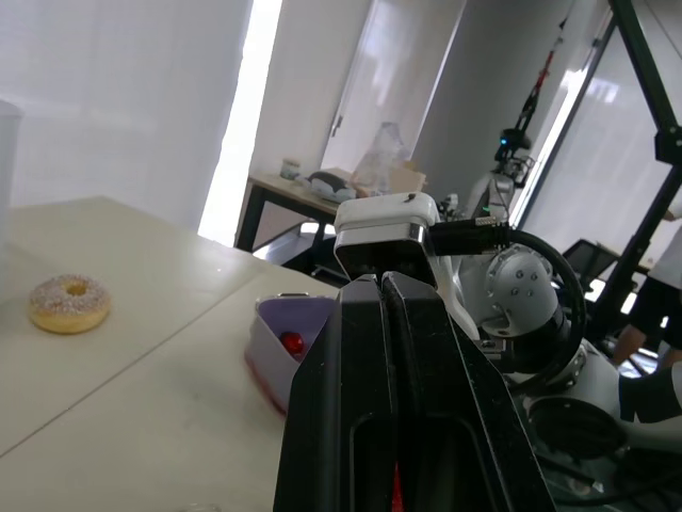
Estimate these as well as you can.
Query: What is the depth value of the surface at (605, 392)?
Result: It's about 0.305 meters away.
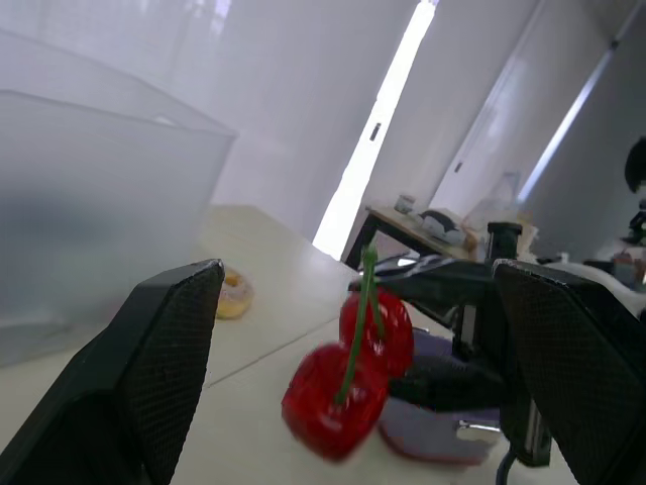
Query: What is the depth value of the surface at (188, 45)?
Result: It's about 0.749 meters away.
